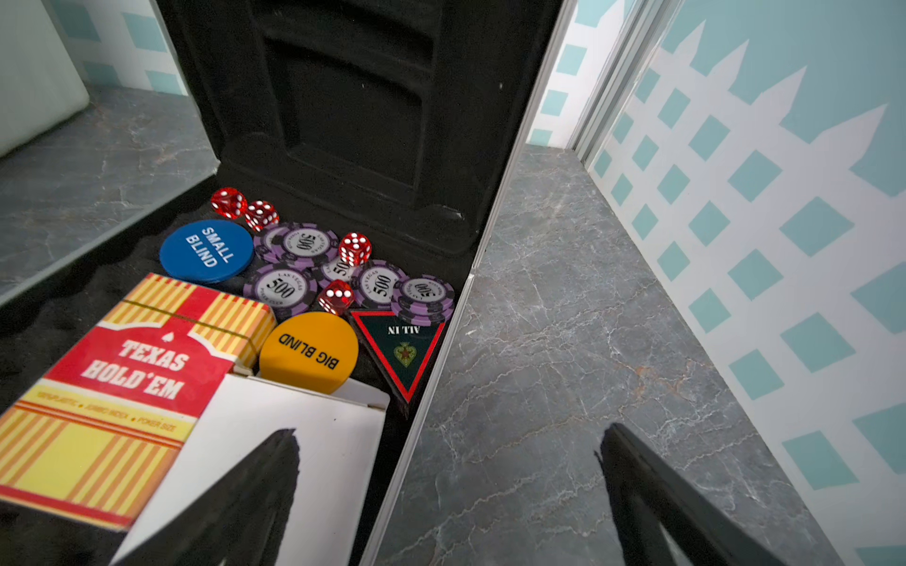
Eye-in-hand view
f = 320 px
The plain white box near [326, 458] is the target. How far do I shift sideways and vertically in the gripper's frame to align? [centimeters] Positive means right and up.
[-4.9, -3.2]
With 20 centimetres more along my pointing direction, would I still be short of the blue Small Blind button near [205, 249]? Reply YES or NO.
NO.
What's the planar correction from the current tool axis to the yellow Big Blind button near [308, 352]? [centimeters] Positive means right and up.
[-7.4, -2.3]
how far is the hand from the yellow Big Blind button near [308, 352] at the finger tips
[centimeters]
10.6
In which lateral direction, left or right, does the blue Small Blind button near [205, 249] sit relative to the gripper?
left
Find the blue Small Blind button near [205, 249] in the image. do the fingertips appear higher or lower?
Lower.
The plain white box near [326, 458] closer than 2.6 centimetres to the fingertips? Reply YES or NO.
NO.
